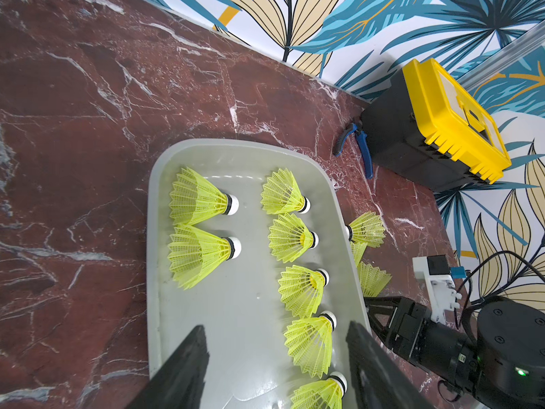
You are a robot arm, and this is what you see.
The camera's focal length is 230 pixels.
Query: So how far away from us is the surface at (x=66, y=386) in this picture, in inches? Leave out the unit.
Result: 7.7
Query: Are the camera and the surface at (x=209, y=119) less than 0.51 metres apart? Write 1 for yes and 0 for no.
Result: 1
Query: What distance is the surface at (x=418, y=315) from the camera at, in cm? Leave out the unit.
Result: 29.0
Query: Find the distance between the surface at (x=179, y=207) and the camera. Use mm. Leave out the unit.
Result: 259
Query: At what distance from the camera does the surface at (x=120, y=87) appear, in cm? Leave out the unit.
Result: 29.7
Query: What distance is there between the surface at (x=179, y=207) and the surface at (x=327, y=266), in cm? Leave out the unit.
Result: 23.2
